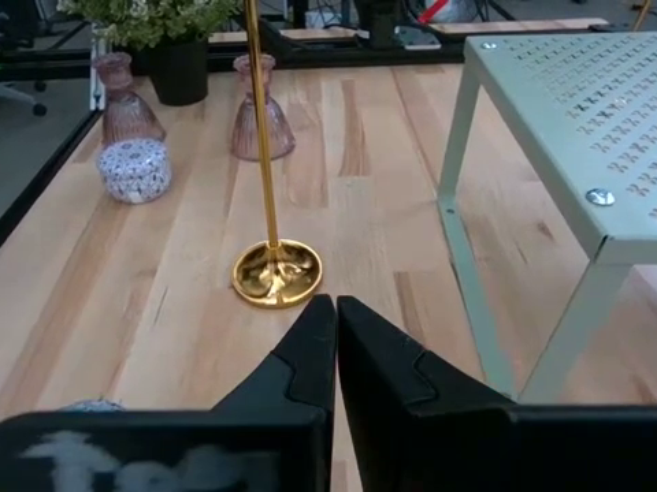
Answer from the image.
Operator: From this vantage point, how far off is point (173, 146)? Measure in cm.
Robot: 47.4 cm
Operator: Find the distance between the table at (374, 260) and the camera. Measure in cm.
Robot: 34.1 cm
Operator: Guess how far point (452, 52) is from the lens. Measure in cm.
Robot: 63.0 cm
Operator: Please give distance of point (492, 201) from the table at (374, 260). Measure in cm.
Robot: 13.0 cm
Operator: Depth of point (147, 21) from the viewer? Measure in cm.
Robot: 42.6 cm
Operator: At what distance from the camera does point (596, 179) appear? Measure in cm.
Robot: 17.9 cm
Operator: Depth reading at point (63, 155)? Measure in cm.
Robot: 46.6 cm
